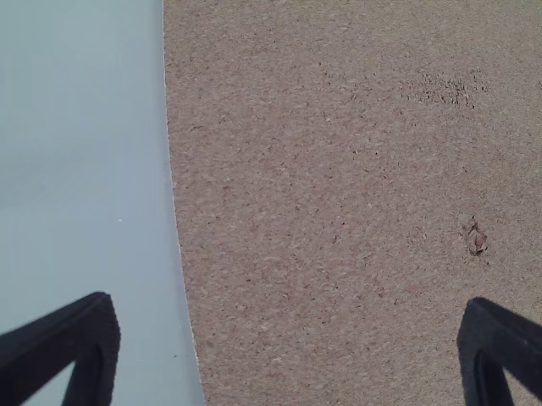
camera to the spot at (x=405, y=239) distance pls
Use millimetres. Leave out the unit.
182
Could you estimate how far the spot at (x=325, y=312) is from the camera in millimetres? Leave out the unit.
172
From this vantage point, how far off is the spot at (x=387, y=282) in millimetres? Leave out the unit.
178
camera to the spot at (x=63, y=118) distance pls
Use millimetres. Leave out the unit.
178
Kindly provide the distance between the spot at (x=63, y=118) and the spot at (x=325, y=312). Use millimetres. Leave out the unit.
137
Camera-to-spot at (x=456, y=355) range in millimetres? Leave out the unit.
174
